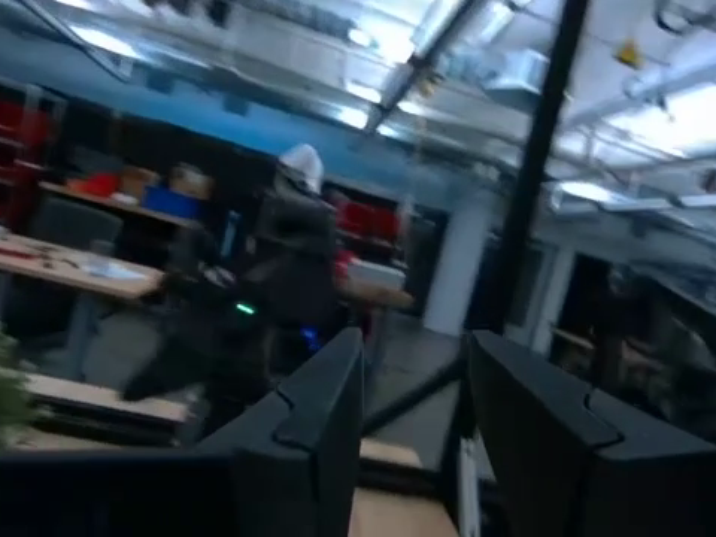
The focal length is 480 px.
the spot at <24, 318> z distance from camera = 7.6 ft.
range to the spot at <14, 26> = 14.2 ft.
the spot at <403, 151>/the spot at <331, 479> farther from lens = The spot at <403, 151>.
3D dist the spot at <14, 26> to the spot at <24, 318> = 11.2 ft.
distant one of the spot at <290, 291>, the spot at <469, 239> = The spot at <469, 239>.
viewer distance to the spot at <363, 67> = 14.4 ft.
